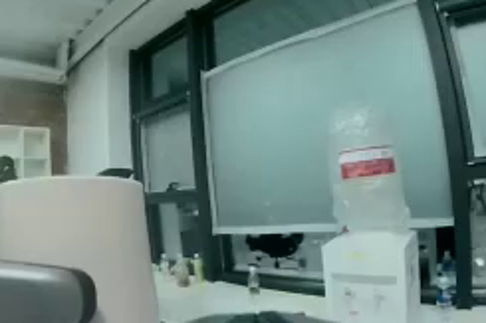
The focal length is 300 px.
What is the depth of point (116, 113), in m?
2.627
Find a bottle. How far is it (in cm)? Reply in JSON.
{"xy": [362, 155], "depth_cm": 98.8}
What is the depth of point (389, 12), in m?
1.448
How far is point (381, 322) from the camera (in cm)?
93.0
